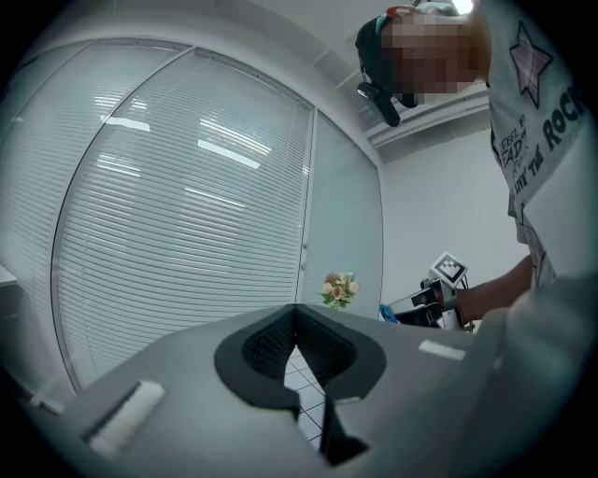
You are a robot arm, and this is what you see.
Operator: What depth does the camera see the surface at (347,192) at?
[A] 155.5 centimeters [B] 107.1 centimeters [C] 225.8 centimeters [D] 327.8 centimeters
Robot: B
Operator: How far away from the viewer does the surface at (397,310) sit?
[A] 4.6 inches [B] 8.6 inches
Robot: B
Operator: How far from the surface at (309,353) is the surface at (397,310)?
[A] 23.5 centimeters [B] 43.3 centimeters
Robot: A
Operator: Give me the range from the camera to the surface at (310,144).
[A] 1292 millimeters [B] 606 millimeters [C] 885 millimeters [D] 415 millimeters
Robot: C
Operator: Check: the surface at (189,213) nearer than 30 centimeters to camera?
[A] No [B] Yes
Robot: A
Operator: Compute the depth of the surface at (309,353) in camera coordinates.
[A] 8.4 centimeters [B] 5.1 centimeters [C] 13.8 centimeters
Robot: A
